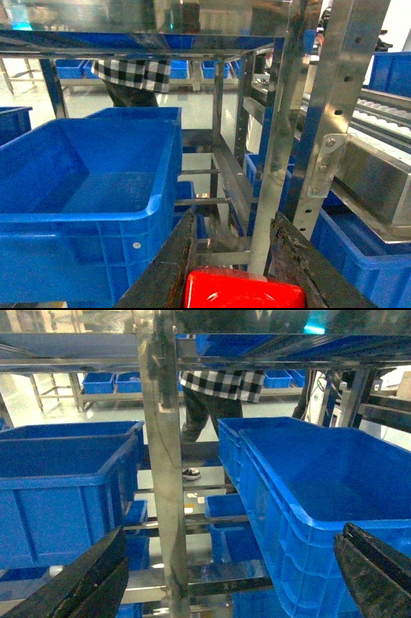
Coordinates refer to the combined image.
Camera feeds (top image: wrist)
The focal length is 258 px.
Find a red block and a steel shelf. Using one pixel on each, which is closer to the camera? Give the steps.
Red block: pixel (242, 290), depth ≈ 6.8 cm
Steel shelf: pixel (333, 96), depth ≈ 36.0 cm
Depths: 6.8 < 36.0
Closer: red block
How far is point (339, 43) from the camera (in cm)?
32.2
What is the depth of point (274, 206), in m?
0.437
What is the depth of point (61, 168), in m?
0.695
